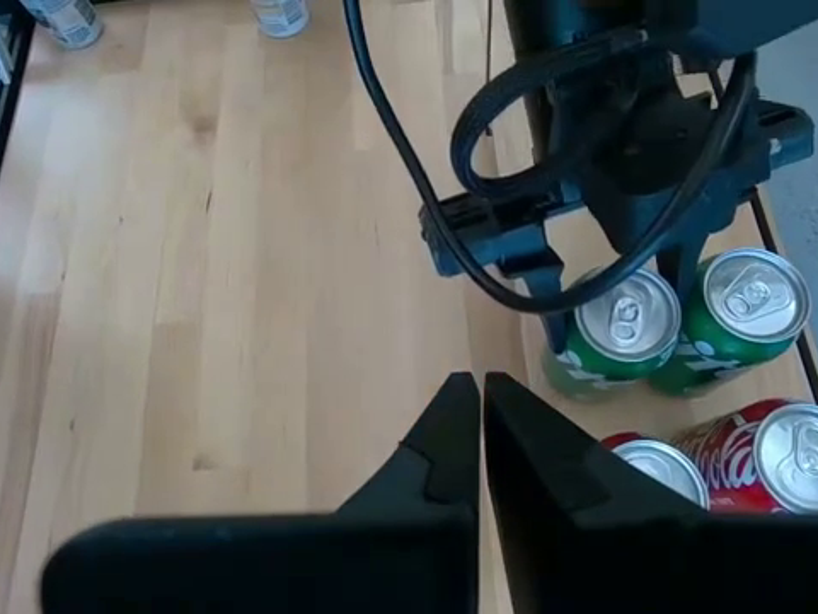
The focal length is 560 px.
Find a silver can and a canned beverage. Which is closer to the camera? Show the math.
Silver can: at (67, 26), depth ≈ 60.2 cm
Canned beverage: at (748, 306), depth ≈ 29.0 cm
Comparison: 29.0 < 60.2
Answer: canned beverage
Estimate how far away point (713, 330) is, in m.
0.293
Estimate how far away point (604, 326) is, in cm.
29.4
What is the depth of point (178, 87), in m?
0.598
